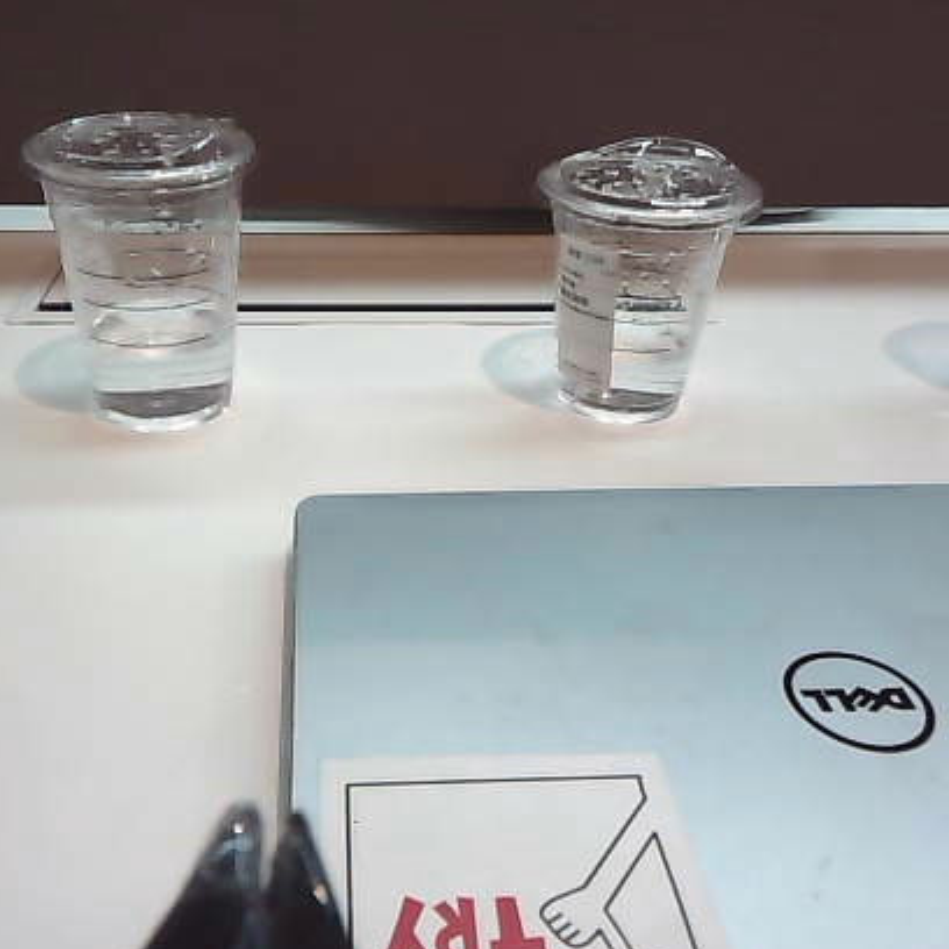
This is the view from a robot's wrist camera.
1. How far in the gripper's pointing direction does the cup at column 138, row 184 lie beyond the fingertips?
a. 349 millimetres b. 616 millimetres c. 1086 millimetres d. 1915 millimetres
a
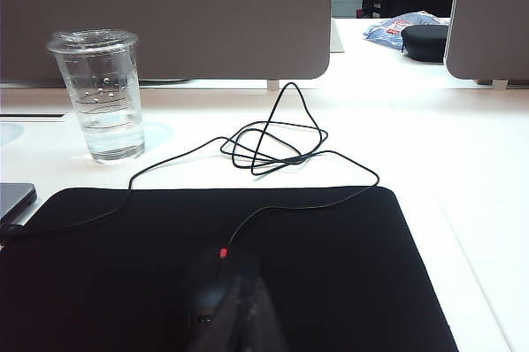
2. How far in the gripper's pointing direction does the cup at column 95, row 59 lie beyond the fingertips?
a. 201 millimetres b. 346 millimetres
b
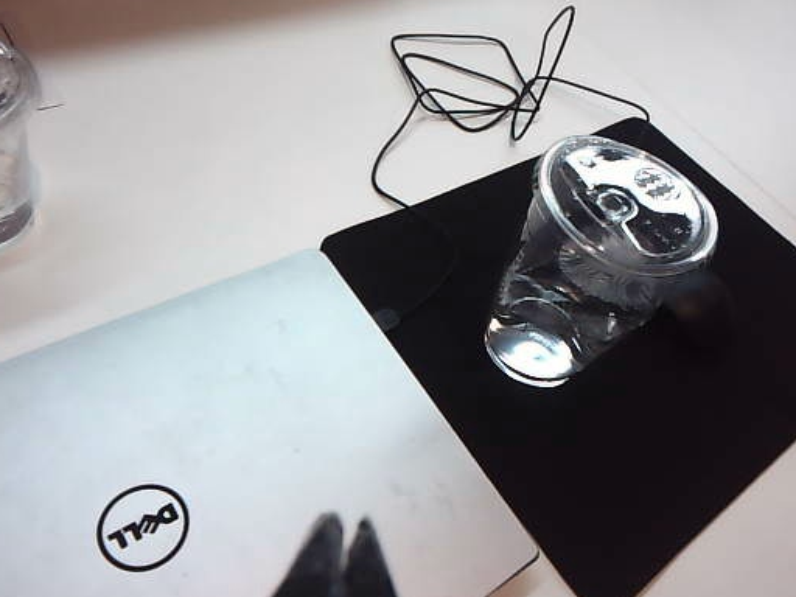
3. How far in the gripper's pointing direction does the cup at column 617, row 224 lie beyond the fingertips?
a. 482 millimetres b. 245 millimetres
b
